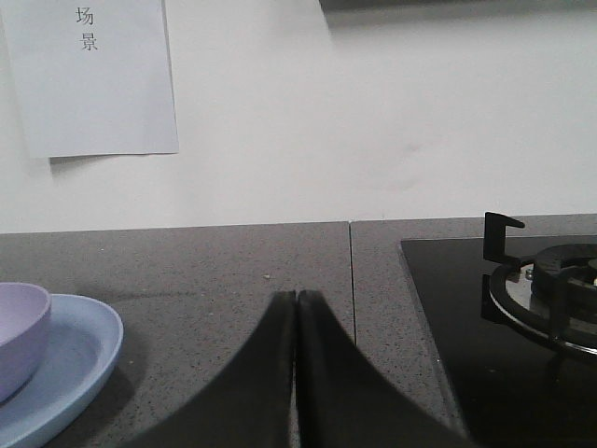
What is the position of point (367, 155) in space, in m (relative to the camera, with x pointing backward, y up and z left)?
(-0.667, 0.078, -0.101)

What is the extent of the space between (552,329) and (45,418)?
34.9 centimetres

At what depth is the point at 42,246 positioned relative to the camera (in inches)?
26.38

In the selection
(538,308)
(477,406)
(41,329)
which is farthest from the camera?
(538,308)

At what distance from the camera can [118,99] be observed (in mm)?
663

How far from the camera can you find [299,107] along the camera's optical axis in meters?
0.66

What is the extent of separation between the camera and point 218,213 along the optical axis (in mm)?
707

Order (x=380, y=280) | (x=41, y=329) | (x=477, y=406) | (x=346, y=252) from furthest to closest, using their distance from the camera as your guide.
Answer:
(x=346, y=252), (x=380, y=280), (x=41, y=329), (x=477, y=406)

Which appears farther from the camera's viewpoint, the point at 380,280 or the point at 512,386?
the point at 380,280

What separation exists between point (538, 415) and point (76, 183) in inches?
26.34

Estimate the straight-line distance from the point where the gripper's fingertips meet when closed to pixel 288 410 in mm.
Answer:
54

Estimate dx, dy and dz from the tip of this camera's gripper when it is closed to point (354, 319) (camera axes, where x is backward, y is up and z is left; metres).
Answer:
(-0.274, -0.065, -0.048)

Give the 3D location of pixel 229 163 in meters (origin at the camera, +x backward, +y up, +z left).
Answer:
(-0.685, 0.068, 0.102)

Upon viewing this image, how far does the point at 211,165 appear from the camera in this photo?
68.8cm

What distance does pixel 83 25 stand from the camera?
633 mm

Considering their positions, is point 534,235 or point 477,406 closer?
point 477,406

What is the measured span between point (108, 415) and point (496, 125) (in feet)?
1.91

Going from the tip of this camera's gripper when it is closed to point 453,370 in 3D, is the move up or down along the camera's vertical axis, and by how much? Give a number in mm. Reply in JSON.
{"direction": "down", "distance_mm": 79}

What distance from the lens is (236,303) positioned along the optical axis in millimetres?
441

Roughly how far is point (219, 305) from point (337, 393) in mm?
381

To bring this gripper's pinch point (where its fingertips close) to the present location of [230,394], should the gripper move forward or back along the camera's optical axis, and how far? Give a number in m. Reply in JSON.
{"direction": "back", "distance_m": 0.049}

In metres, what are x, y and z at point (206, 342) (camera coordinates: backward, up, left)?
(-0.375, -0.108, 0.075)

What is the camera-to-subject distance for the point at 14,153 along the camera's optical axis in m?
0.70

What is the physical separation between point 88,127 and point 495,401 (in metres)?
0.62

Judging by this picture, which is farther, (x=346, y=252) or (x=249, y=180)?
(x=249, y=180)

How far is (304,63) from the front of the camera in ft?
2.10

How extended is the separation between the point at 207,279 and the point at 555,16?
55.2 centimetres
